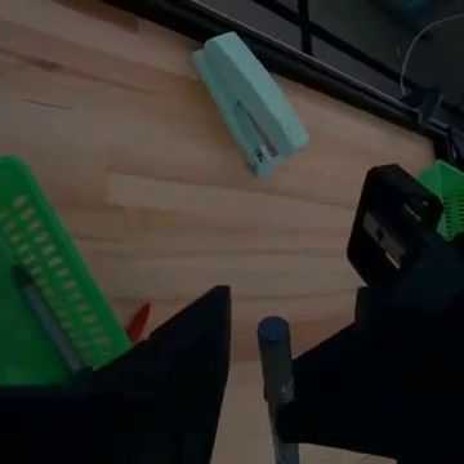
**Question:** How far are you from the grey stick located at (273, 328)? Measure from the fingertips.
**Answer:** 1.4 cm.

